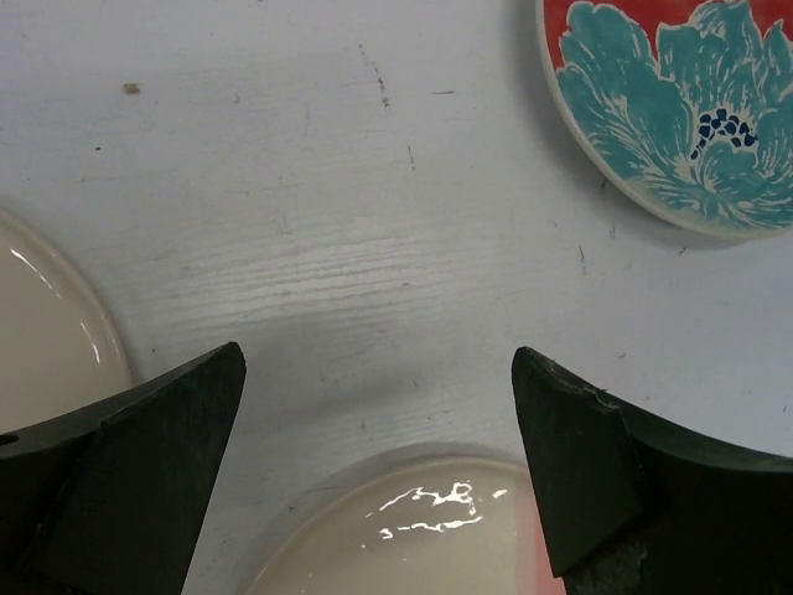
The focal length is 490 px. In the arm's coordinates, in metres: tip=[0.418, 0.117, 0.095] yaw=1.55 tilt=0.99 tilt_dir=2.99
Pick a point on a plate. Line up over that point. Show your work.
Plate: at (673, 92)
Spot straight below the gripper: (350, 354)
Error right in the picture ≈ 0.171 m
Error up in the picture ≈ 0.143 m
Picture right, in the arm's axes = (cos(yaw), sin(yaw)) = (cos(1.55), sin(1.55)) = (0.021, 1.000)
Picture up, in the arm's axes = (-sin(yaw), cos(yaw)) = (-1.000, 0.021)
Move = error right × picture right + error up × picture up = 0.171 × (0.021, 1.000) + 0.143 × (-1.000, 0.021) = (-0.139, 0.174) m
New position = tip + move = (0.418, 0.117) + (-0.139, 0.174) = (0.279, 0.291) m
Distance to move = √((-0.139)² + 0.174²) = 0.223 m
Already lined up (within 0.02 m)? 0.223 ≥ 0.02, so no
